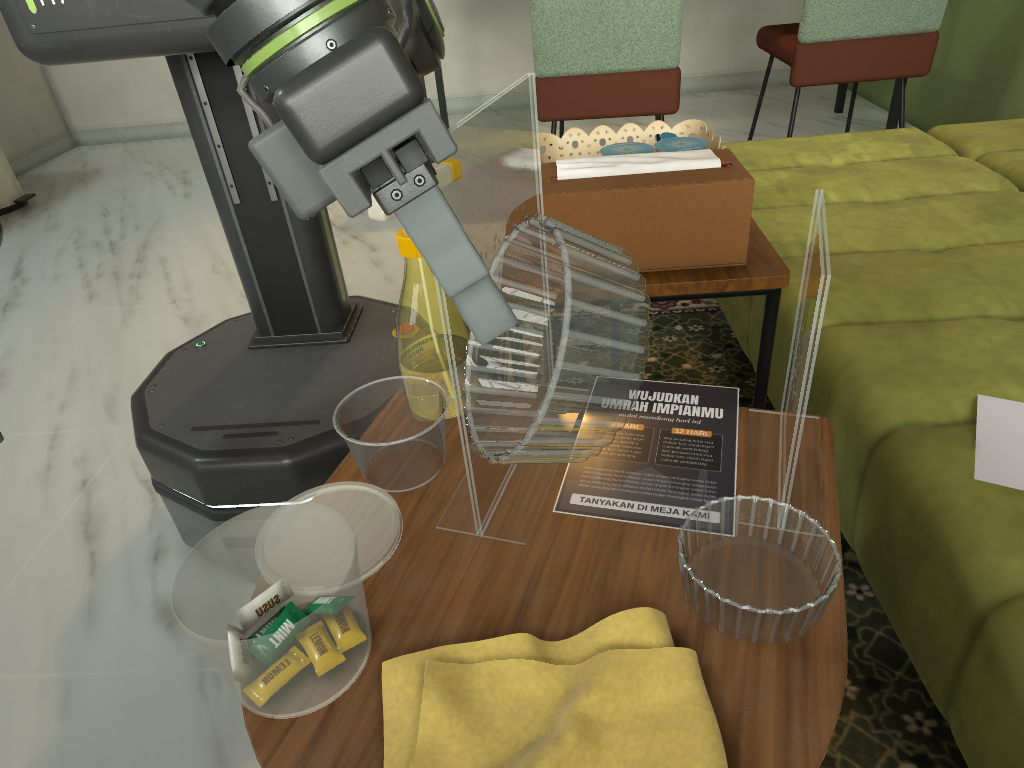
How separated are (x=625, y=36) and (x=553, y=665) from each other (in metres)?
1.822

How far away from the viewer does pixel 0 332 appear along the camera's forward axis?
6.465 feet

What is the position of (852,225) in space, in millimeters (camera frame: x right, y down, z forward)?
(569, -265, 1163)

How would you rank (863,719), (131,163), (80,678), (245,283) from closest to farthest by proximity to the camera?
1. (863,719)
2. (80,678)
3. (245,283)
4. (131,163)

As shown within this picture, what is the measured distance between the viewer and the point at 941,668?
2.137 feet

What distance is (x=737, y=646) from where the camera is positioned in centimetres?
44.6

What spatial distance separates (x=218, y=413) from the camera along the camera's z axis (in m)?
1.063

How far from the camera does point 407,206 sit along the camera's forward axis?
288mm

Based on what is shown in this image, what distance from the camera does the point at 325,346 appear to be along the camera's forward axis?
1.205 meters

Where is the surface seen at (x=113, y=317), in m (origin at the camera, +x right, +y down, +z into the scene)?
(-1.138, -0.190, 1.987)

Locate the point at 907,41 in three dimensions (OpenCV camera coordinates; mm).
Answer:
(1150, -996, 2023)

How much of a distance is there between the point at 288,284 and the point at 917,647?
3.281 ft

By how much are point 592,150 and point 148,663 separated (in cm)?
98.1

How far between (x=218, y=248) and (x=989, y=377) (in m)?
2.253

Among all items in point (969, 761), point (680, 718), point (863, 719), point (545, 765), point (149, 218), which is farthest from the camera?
point (149, 218)

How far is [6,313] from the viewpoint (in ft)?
6.810

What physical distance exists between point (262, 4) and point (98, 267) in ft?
8.086

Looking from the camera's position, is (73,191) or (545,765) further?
(73,191)

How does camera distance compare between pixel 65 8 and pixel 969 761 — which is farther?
pixel 65 8

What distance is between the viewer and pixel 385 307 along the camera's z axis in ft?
4.290

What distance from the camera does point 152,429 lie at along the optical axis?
3.426 feet

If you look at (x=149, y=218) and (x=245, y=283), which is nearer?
(x=245, y=283)

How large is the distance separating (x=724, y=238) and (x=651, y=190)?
10.1 cm
